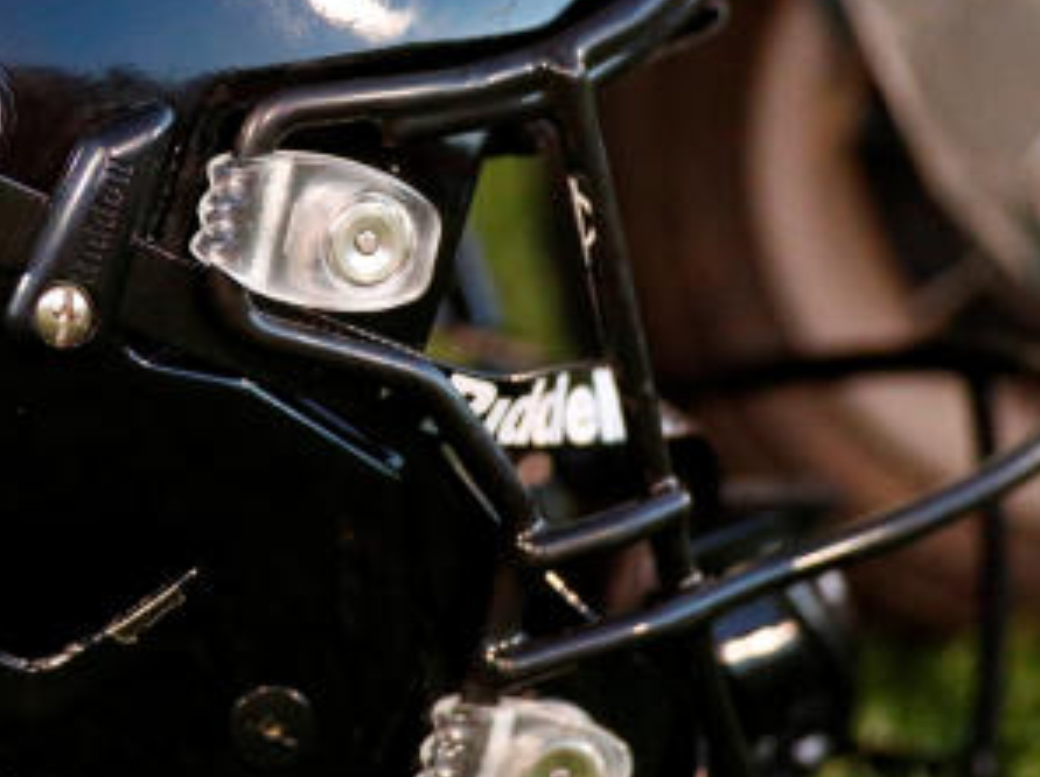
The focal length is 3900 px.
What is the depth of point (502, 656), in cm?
64.1
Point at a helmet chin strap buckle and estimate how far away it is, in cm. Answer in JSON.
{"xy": [89, 232], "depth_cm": 61.4}
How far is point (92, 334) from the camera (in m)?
0.618
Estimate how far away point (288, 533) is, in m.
0.639
